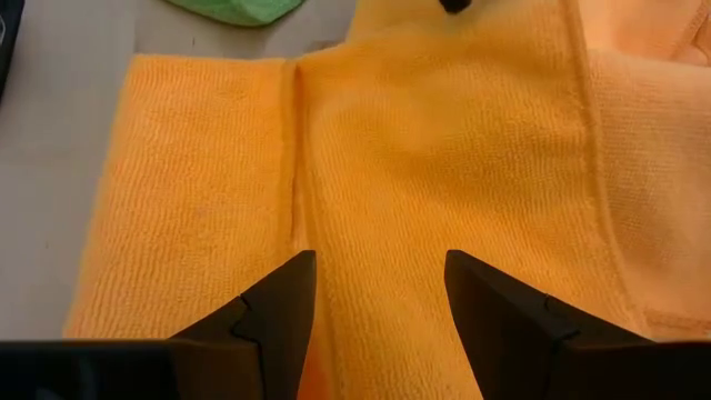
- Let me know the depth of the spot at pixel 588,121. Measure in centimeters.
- approx. 13.4 centimeters
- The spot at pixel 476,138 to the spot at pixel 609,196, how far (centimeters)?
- approx. 5.8 centimeters
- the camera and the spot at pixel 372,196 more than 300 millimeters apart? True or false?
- false
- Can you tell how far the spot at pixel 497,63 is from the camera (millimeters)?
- approx. 146 millimeters
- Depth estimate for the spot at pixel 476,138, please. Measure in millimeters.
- approx. 145 millimeters
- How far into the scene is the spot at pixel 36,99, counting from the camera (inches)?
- approx. 6.9 inches
